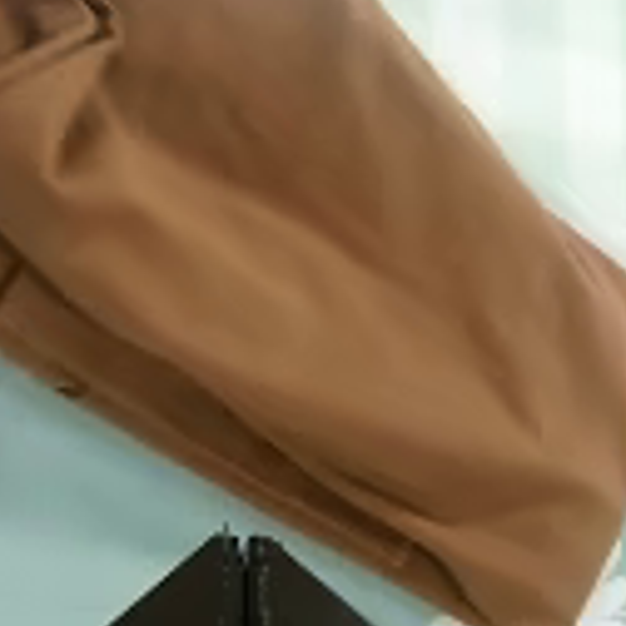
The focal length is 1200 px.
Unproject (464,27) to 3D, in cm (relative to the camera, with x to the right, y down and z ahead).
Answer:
(6.2, -11.8, 50.6)

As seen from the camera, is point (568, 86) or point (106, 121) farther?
point (568, 86)

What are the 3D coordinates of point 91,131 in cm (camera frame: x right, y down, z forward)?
(-7.0, -5.7, 37.8)

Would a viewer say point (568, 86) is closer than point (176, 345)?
No

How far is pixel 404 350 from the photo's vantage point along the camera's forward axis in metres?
0.429

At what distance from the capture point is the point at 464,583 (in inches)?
17.24

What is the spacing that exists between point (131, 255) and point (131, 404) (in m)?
0.050

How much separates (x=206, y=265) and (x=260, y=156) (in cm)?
4.8

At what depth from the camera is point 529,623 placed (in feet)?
1.486

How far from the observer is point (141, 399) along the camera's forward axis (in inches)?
15.23

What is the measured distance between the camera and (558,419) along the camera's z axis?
457 mm

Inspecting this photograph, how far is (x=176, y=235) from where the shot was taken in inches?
15.05

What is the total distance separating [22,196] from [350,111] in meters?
0.128

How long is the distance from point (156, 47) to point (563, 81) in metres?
0.214

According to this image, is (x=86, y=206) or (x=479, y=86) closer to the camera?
(x=86, y=206)

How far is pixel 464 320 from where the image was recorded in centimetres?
44.4

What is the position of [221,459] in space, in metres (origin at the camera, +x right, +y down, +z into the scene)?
(-0.031, 0.050, 0.402)

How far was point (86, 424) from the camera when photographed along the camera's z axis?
0.375m

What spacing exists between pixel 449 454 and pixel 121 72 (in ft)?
0.564

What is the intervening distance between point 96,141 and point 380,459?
0.143 metres

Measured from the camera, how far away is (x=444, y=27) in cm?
49.9
